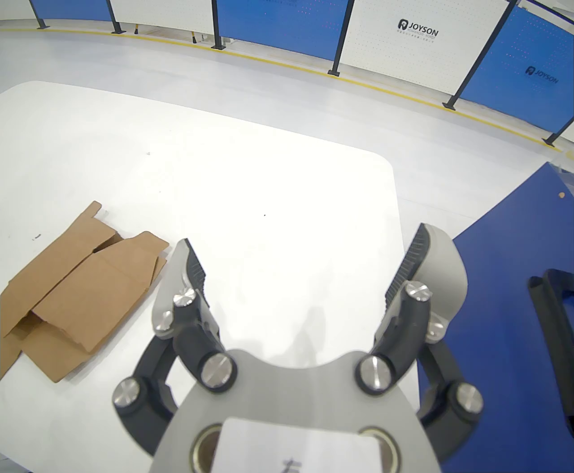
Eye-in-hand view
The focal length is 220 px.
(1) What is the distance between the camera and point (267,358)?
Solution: About 0.23 m from the camera.
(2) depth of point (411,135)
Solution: Somewhere near 2.06 m.
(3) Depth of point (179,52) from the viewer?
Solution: Its depth is about 2.52 m.
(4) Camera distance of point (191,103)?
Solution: That's 1.83 m.
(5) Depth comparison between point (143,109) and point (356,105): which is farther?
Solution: Point (356,105), it's more distant.
